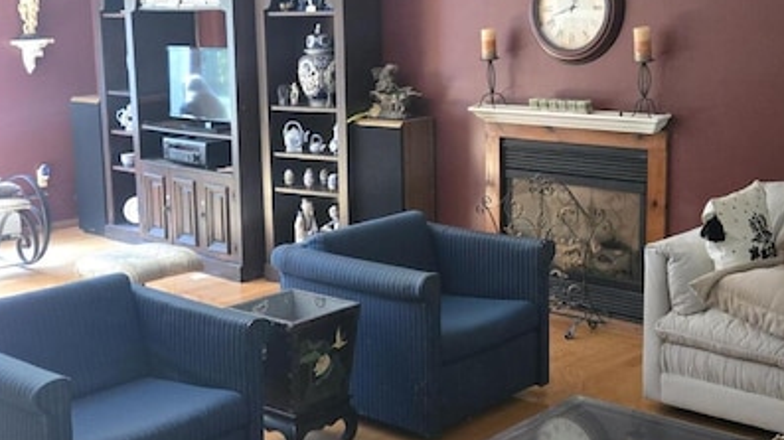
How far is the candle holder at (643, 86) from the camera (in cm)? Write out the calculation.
Opposite edges: (645, 58), (645, 114)
Real span ≈ 26.7 cm
Apparent span = 114 − 58 = 56 px
Focal length ≈ 1120 px
Distance from the camera = focal length × real span / apparent span = 1120 × 26.7 / 56 = 534.0 cm
